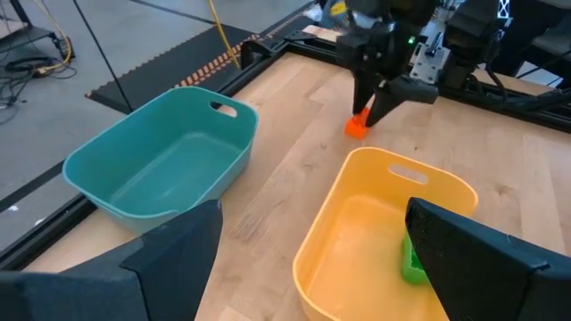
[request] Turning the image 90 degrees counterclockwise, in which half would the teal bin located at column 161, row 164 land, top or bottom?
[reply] bottom
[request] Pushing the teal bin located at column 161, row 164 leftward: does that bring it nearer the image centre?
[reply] no
